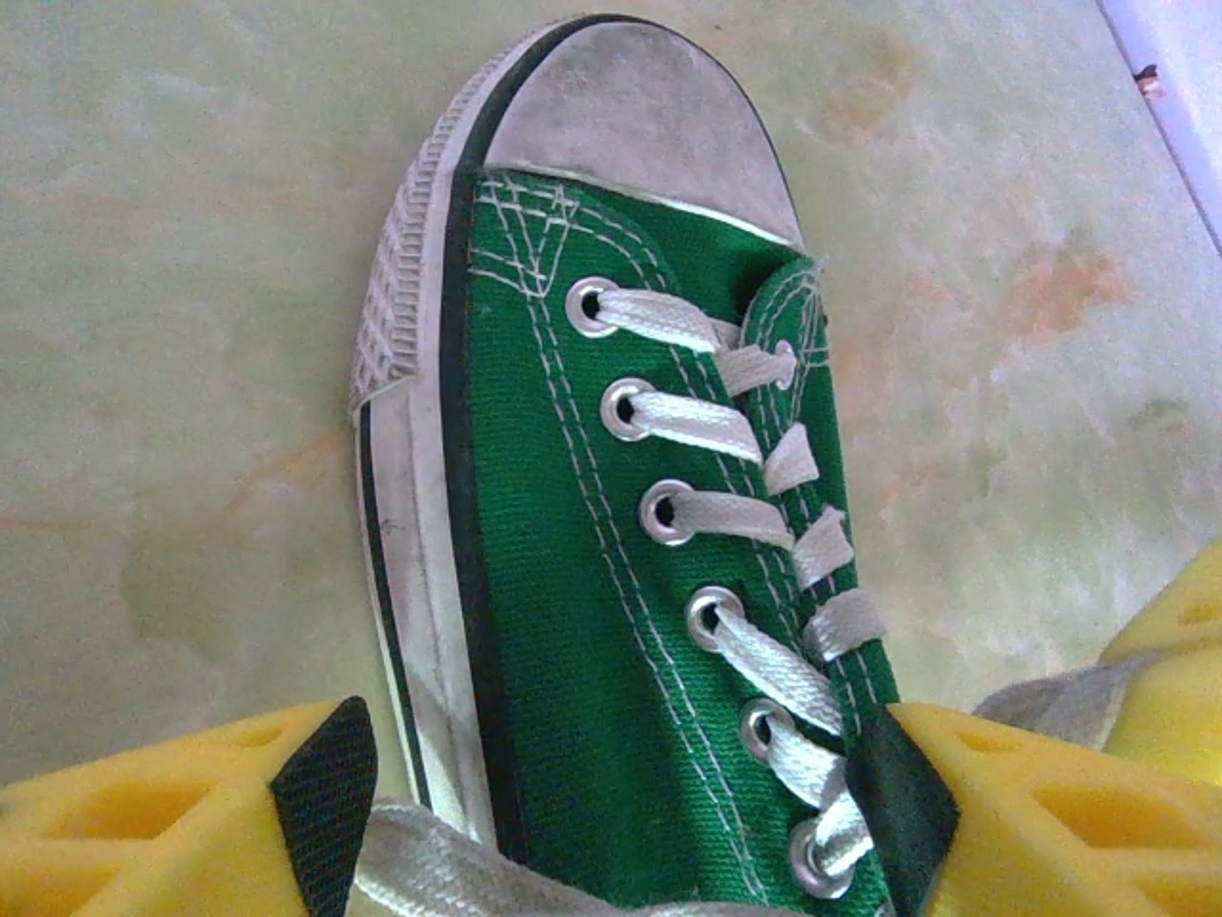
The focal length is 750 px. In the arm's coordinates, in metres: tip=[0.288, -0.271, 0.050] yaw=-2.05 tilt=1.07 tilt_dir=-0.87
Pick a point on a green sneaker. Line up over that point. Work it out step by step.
Green sneaker: pixel (631, 631)
Where the gripper would land: (591, 698)
Gap right in the picture ≈ 0.006 m
Gap up in the picture ≈ 0.010 m
Picture right, in the arm's axes = (cos(yaw), sin(yaw)) = (cos(-2.05), sin(-2.05)) = (-0.461, -0.887)
Picture up, in the arm's axes = (-sin(yaw), cos(yaw)) = (0.887, -0.461)
Move = gap right * picture right + gap up * picture up = 0.006 * (-0.461, -0.887) + 0.010 * (0.887, -0.461) = (0.006, -0.010) m
New position = tip + move = (0.288, -0.271) + (0.006, -0.010) = (0.294, -0.281) m
Distance to move = sqrt(0.006^2 + (-0.010)^2) = 0.012 m
Already lined up (within 0.02 m)? 0.012 < 0.02, so yes
